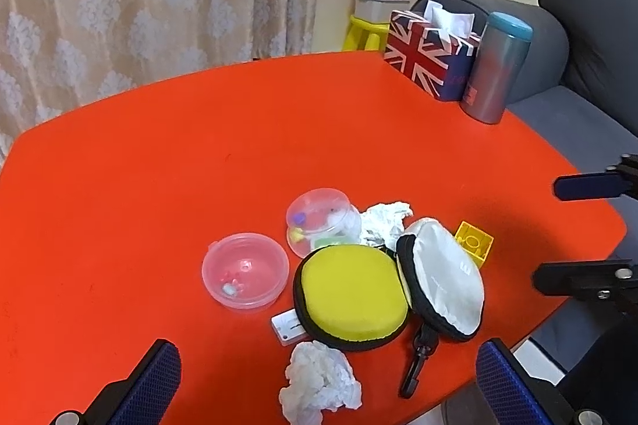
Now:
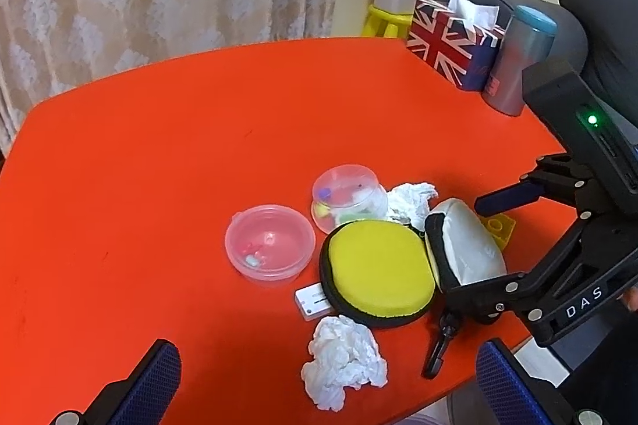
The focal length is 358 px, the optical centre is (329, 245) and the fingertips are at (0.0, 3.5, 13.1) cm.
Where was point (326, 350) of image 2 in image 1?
[301, 375]
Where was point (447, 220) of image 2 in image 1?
[418, 242]
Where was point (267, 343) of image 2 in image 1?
[245, 368]
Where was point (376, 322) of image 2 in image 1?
[349, 346]
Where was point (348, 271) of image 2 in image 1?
[321, 297]
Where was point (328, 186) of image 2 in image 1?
[302, 211]
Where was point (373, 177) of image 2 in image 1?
[345, 199]
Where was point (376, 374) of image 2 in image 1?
[350, 397]
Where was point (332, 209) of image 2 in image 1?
[306, 233]
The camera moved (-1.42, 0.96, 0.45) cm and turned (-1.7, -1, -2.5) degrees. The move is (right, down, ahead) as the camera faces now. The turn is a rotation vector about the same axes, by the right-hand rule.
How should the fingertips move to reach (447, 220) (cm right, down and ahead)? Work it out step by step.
In image 1: (418, 242)
Lens distortion: too large to triangulate
Estimated depth: about 22.4 cm
Right of the camera: about 7.7 cm
Down from the camera: about -1.6 cm
Offset = (right, down, depth) - fingertips = (7.7, -1.6, 22.4) - (0.0, 3.5, 13.1) = (7.7, -5.1, 9.3) cm
Would the fingertips close on that exact spot? no
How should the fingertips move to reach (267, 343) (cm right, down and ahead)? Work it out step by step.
In image 1: (245, 368)
Lens distortion: too large to triangulate
Estimated depth: about 21.6 cm
Right of the camera: about -3.9 cm
Down from the camera: about 6.1 cm
Offset = (right, down, depth) - fingertips = (-3.9, 6.1, 21.6) - (0.0, 3.5, 13.1) = (-3.9, 2.6, 8.5) cm
Would the fingertips close on that exact spot? no
